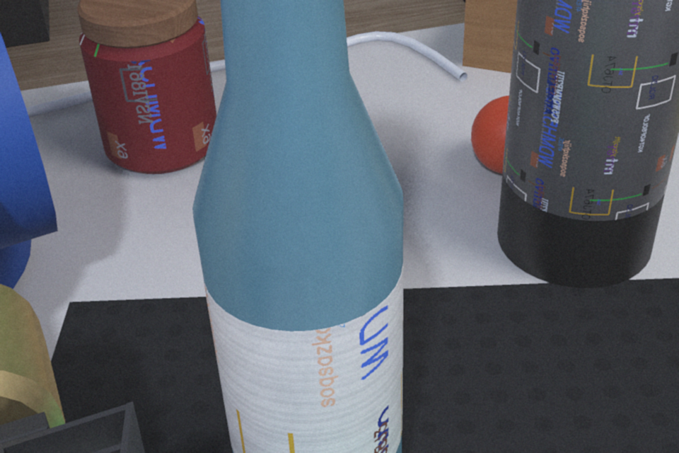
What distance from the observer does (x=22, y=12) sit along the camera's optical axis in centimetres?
201.3

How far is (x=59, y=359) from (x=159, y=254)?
79 mm

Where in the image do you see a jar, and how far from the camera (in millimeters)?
(148, 81), 478 millimeters

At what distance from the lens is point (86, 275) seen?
1.485ft

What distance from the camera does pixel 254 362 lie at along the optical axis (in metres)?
0.26

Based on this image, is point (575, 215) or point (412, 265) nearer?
point (575, 215)

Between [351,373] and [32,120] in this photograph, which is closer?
[351,373]

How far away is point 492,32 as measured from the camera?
0.59 meters

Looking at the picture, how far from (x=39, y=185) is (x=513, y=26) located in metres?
0.34

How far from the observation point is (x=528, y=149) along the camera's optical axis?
1.326ft

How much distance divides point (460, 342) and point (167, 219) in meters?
0.17

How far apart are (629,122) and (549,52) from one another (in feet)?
0.14

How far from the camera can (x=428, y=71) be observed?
604mm

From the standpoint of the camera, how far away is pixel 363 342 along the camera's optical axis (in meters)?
0.26

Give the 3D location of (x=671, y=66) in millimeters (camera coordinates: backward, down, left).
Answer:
(-366, -64, -132)

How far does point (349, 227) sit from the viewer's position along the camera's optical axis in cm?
23.8

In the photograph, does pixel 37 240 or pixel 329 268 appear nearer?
pixel 329 268

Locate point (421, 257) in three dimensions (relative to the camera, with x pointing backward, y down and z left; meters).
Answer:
(-0.454, 0.016, -0.040)
